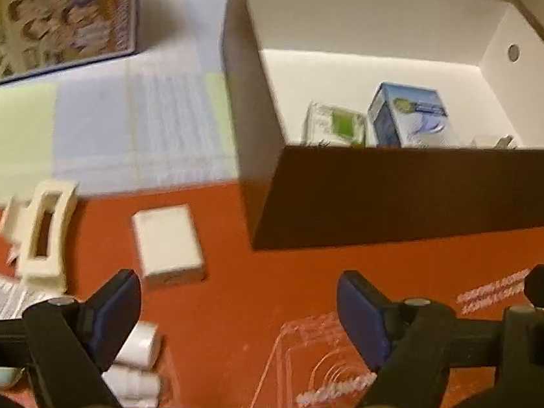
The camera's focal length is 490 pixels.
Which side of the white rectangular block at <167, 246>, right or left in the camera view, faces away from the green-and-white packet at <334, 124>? left
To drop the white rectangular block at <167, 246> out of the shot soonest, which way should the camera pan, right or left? right
